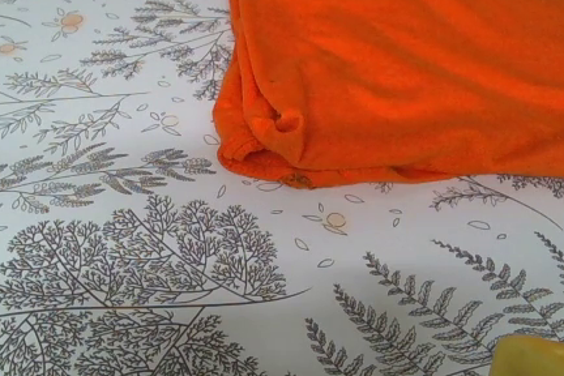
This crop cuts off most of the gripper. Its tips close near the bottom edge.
Would moving the gripper 1.4 inches in its pointing direction leave it still before the floral-printed table covering?
yes
What up/down adjustment of the end effector, in its own frame, centers it on the cloth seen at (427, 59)? I need it in inches. Reply in plain English.
0.5 inches up.
left/right distance from the fingertips to the cloth
I need it in inches. Reply in plain English.
Estimate: 3.9 inches to the right.
How far laterally do the gripper fingers have to travel to be aligned with the floral-printed table covering? I need it in inches. Reply in plain English.
Best guess: 0.7 inches to the left.
how much further does the gripper need to advance to be level with the cloth
I need it in inches. Reply in plain English.
7.4 inches.
